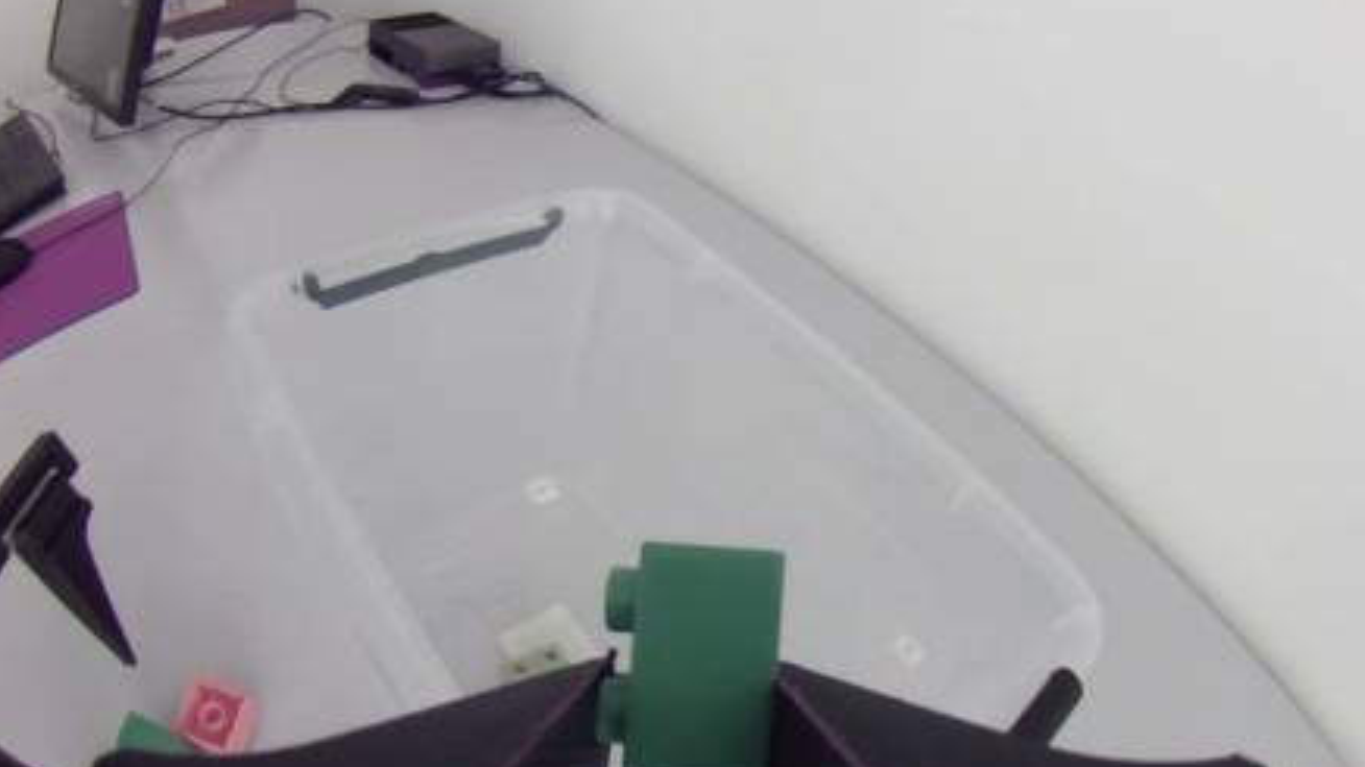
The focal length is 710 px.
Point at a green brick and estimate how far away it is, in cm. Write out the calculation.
Position in the image: (696, 662)
Endpoints: (631, 658), (775, 670)
Apparent size = sqrt((775 - 631)^2 + (670 - 658)^2) = 144 px
Real size ≈ 2.0 cm
Depth = focal length * real size / apparent size = 710 * 2.0 / 144 = 9.9 cm
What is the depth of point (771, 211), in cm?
67.9
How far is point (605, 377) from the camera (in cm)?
35.0
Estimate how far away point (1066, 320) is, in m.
0.50
